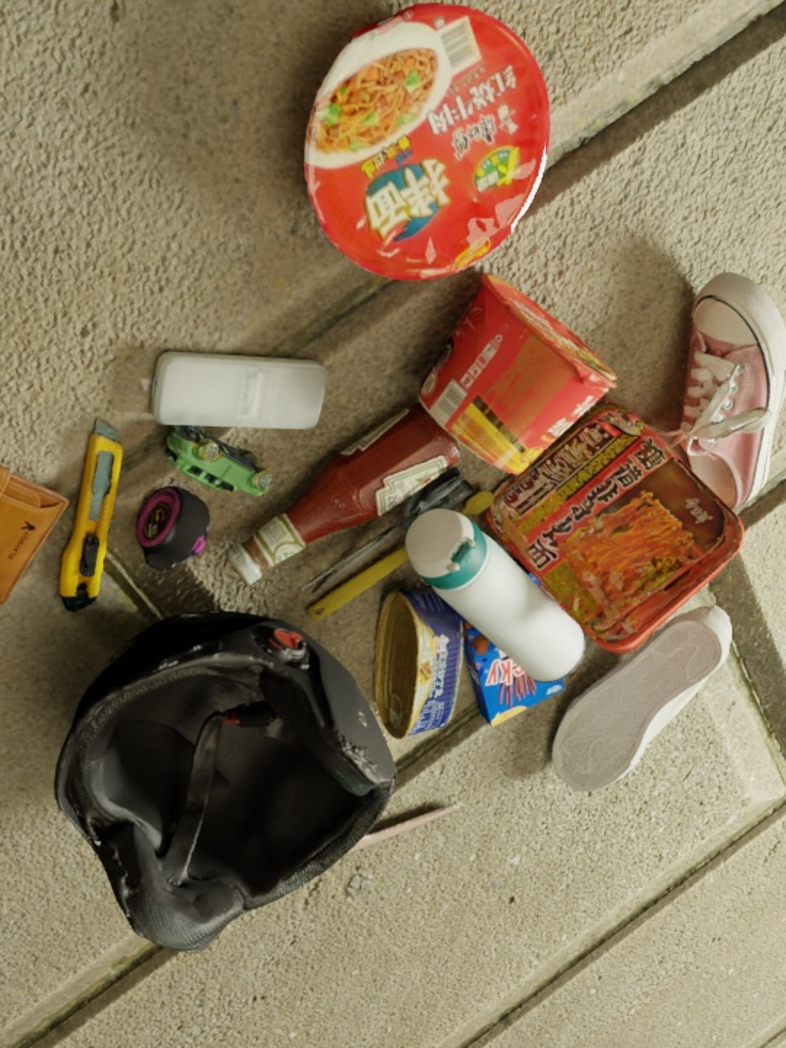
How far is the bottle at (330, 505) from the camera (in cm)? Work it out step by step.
Edges: (237, 570), (441, 428)
True size across the view ≈ 20.2 cm
Size in pixels = sqrt((441 - 237)^2 + (570 - 428)^2) = 249 px
Focal length ≈ 1340 px
Depth = focal length * true size / size in pixels = 1340 * 20.2 / 249 = 108.7 cm
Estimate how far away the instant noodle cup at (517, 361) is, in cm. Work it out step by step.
Edges: (481, 275), (615, 387)
True size across the view ≈ 13.8 cm
Size in pixels = sqrt((615 - 481)^2 + (387 - 275)^2) = 175 px
Depth = focal length * true size / size in pixels = 1340 * 13.8 / 175 = 105.7 cm
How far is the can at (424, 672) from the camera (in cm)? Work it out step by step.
Edges: (418, 588), (418, 733)
True size across the view ≈ 13.0 cm
Size in pixels = 733 - 588 = 145 px
Depth = focal length * true size / size in pixels = 1340 * 13.0 / 145 = 120.1 cm
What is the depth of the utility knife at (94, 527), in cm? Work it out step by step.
Edges: (107, 423), (74, 611)
True size across the view ≈ 14.5 cm
Size in pixels = sqrt((107 - 74)^2 + (611 - 423)^2) = 191 px
Depth = focal length * true size / size in pixels = 1340 * 14.5 / 191 = 101.7 cm
